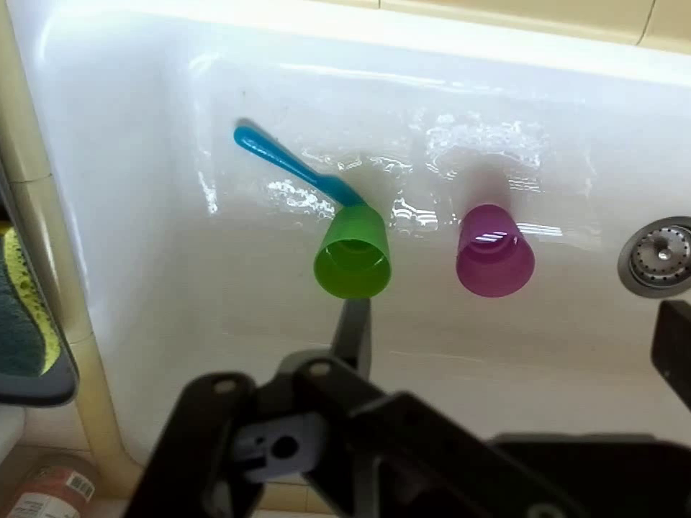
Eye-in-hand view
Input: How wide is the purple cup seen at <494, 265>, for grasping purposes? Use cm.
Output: 7.3 cm
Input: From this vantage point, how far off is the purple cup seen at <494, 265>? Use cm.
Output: 51.7 cm
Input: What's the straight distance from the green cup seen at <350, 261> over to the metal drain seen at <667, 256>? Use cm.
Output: 35.9 cm
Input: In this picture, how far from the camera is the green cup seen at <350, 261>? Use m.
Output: 0.575 m
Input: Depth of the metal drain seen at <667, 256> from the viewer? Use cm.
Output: 60.3 cm
